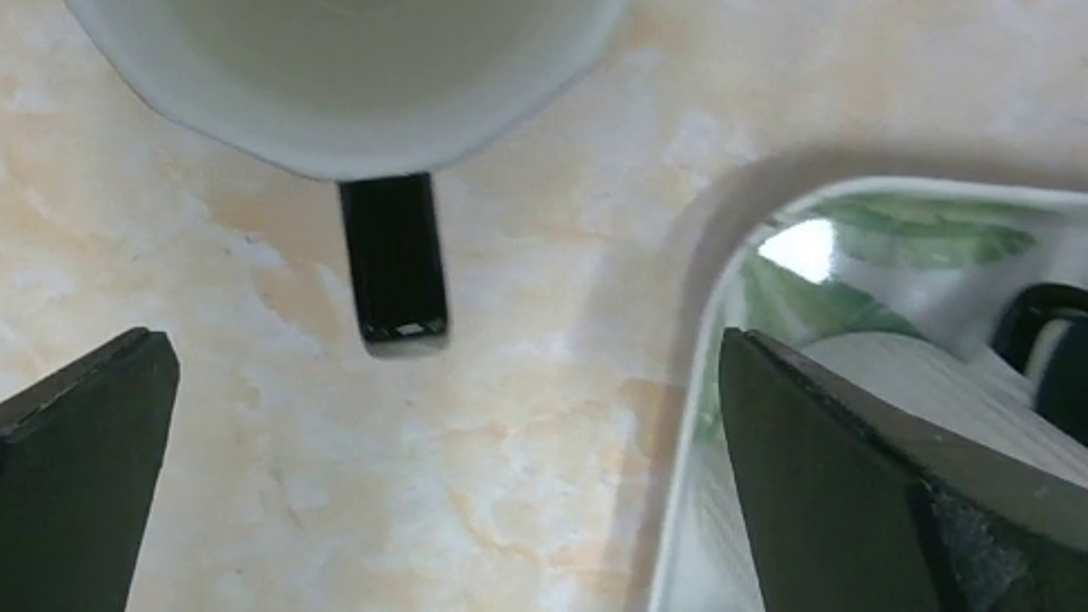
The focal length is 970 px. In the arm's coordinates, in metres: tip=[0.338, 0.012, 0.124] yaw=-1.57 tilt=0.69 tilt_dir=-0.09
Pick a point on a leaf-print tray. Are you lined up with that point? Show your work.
Leaf-print tray: at (888, 254)
Where the gripper would land if lowered straight down: (411, 230)
Error right in the picture ≈ 0.129 m
Error up in the picture ≈ -0.006 m
Picture right, in the arm's axes = (cos(yaw), sin(yaw)) = (cos(-1.57), sin(-1.57)) = (0.001, -1.000)
Picture up, in the arm's axes = (-sin(yaw), cos(yaw)) = (1.000, 0.001)
Move = error right × picture right + error up × picture up = 0.129 × (0.001, -1.000) + (-0.006) × (1.000, 0.001) = (-0.006, -0.129) m
Goal = tip + move = (0.338, 0.012) + (-0.006, -0.129) = (0.332, -0.117) m
Length of the move = √((-0.006)² + (-0.129)²) = 0.129 m
Lined up (within 0.02 m)? 0.129 ≥ 0.02, so no
